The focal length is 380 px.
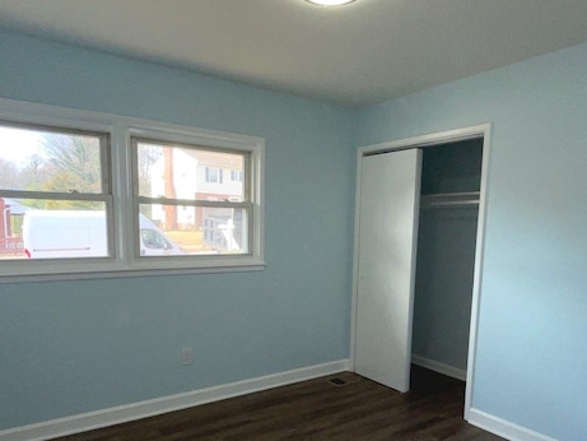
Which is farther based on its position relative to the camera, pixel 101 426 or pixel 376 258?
pixel 376 258

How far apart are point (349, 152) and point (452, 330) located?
2.01 m

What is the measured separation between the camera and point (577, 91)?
2.28 meters

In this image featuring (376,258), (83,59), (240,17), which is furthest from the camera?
(376,258)

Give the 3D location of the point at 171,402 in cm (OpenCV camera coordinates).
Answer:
(-92, 137, 283)

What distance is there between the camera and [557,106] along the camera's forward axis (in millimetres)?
2363

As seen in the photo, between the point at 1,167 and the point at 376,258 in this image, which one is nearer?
the point at 1,167

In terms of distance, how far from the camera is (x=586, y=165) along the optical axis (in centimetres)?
224

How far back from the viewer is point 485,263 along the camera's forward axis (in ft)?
8.84

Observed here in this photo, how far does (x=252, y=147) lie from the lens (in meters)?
3.17

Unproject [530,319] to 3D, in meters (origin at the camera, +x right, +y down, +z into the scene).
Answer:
(1.54, 0.65, 2.47)

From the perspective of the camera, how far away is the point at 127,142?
2.62 meters

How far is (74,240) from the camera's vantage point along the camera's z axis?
99.3 inches

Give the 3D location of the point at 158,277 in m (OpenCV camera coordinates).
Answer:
(-0.99, 0.42, 2.76)

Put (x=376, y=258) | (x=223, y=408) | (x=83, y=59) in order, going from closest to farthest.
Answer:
(x=83, y=59)
(x=223, y=408)
(x=376, y=258)

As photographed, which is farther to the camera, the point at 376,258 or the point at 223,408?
the point at 376,258

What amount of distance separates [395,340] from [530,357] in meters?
1.08

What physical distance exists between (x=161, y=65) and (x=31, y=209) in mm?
1297

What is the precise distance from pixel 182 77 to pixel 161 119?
1.18ft

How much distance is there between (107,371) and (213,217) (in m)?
1.34

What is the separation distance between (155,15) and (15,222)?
1.52 m

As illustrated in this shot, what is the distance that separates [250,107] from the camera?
10.2 ft

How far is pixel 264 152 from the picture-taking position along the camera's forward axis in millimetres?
3192
